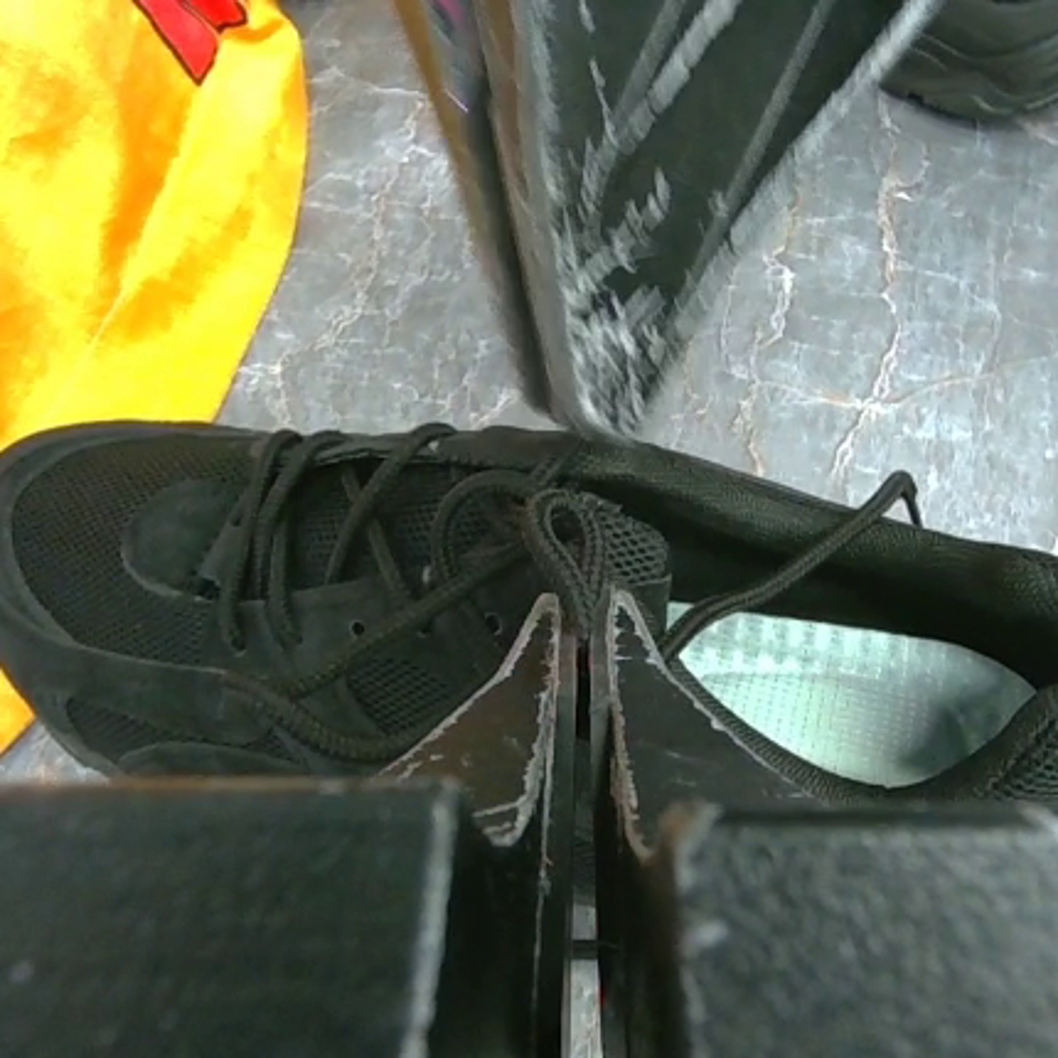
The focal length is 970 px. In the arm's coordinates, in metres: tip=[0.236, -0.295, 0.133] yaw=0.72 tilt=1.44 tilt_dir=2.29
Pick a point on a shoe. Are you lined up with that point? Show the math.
Shoe: pixel (1037, 23)
Spot straight below the gripper: (601, 813)
Gap right in the picture ≈ 0.164 m
Gap up in the picture ≈ 0.270 m
Picture right, in the arm's axes = (cos(yaw), sin(yaw)) = (cos(0.72), sin(0.72)) = (0.752, 0.659)
Picture up, in the arm's axes = (-sin(yaw), cos(yaw)) = (-0.659, 0.752)
Move = gap right × picture right + gap up × picture up = 0.164 × (0.752, 0.659) + 0.270 × (-0.659, 0.752) = (-0.055, 0.311) m
Goal = tip + move = (0.236, -0.295) + (-0.055, 0.311) = (0.181, 0.016) m
Distance to move = √((-0.055)² + 0.311²) = 0.316 m
Lined up (within 0.02 m)? 0.316 ≥ 0.02, so no
